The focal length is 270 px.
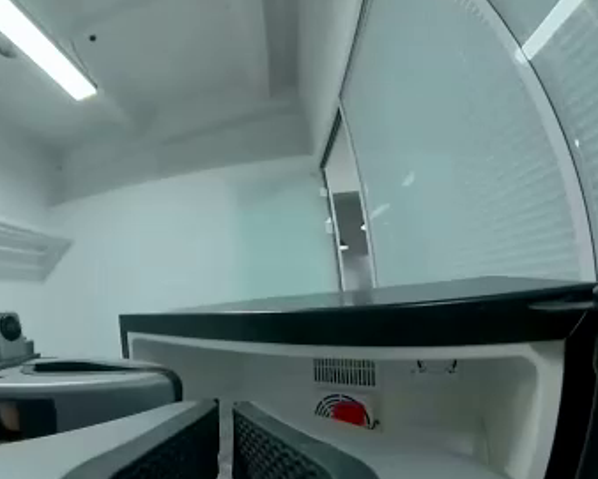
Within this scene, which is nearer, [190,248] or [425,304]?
[425,304]

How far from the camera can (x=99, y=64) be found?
1.544 meters

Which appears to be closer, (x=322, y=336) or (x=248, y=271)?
(x=322, y=336)

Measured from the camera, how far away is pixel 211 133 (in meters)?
2.206

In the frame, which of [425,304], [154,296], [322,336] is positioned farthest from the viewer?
[154,296]

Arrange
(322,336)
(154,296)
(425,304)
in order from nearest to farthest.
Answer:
(425,304) → (322,336) → (154,296)

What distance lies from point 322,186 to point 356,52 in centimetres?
111.1

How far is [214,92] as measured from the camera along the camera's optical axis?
89.70 inches

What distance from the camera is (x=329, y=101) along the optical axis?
1560mm

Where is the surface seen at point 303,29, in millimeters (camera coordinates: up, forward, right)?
(1497, 1709, 106)

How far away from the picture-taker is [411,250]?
0.995 m

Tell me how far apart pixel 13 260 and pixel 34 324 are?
0.665 meters

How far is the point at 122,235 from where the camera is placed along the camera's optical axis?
6.519 ft

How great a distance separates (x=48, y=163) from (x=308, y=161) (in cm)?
262.1

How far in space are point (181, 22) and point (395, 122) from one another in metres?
1.690

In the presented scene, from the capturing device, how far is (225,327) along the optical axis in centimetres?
19.4

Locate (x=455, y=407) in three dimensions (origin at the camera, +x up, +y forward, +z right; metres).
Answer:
(-0.190, 0.278, 0.197)

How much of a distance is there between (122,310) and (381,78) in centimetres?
233.8

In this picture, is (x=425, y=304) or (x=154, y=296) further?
(x=154, y=296)

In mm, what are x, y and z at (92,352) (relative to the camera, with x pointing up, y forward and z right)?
(-1004, 1769, -1781)

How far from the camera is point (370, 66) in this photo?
1.051m

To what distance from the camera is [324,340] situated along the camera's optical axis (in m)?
0.155

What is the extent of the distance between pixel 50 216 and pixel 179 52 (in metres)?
2.018
